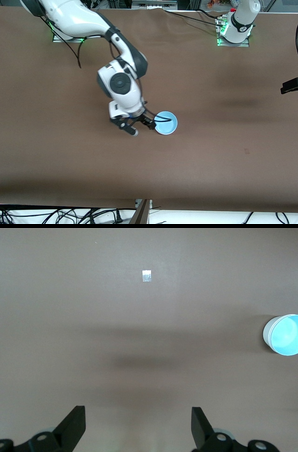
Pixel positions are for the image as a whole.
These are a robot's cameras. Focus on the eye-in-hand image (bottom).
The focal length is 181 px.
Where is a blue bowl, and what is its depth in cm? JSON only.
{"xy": [284, 335], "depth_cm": 54.8}
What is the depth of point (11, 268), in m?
0.49
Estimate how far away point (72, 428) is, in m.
0.12
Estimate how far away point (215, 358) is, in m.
0.57
